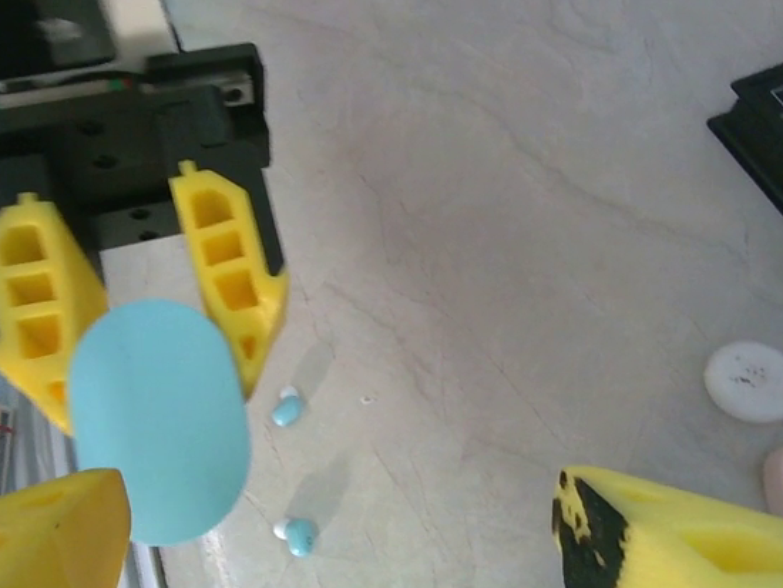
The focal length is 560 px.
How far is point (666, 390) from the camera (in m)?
0.351
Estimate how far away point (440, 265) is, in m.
0.413
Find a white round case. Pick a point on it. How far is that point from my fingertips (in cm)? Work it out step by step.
Where the fingertips would meet: at (339, 497), depth ≈ 9.3 cm
White round case: at (750, 380), depth ≈ 32.6 cm
Forward = object depth - fingertip depth = 32.6 - 9.3 = 23.3 cm
Right of the fingertips ≈ 24.6 cm
Down from the fingertips ≈ 2.0 cm
Distance = √(forward² + right² + down²) = √(23.3² + 24.6² + 2.0²) = 33.9 cm
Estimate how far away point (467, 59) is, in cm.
48.9
